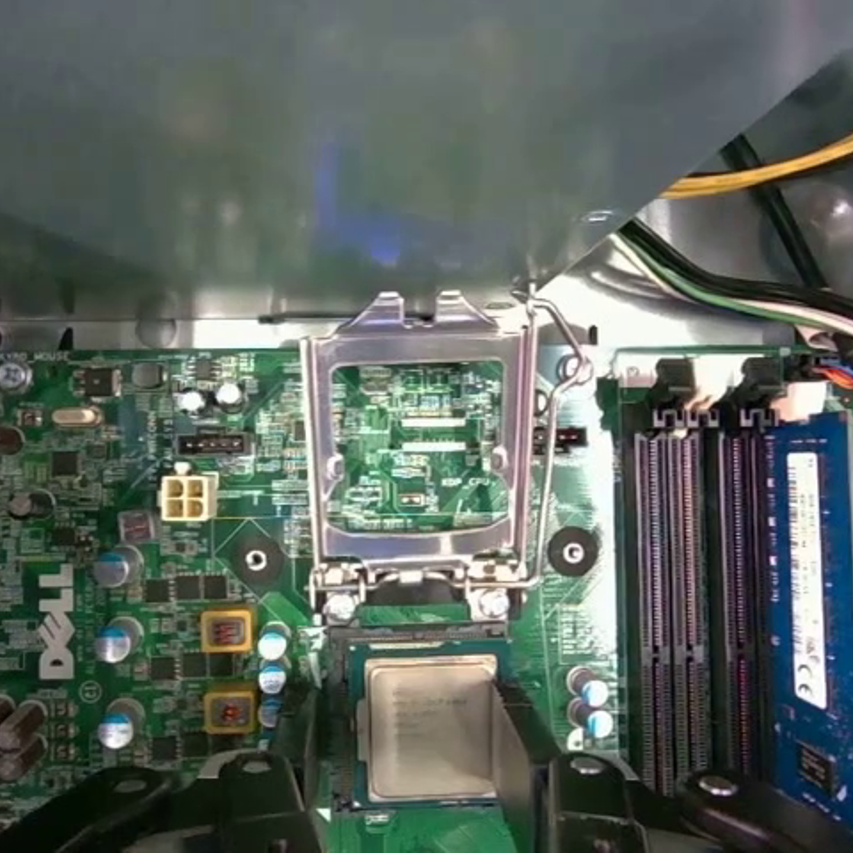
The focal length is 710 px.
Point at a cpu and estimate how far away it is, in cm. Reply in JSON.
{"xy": [429, 720], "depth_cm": 15.8}
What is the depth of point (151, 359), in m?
0.164
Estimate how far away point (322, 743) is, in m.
0.146
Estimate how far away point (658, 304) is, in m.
0.178
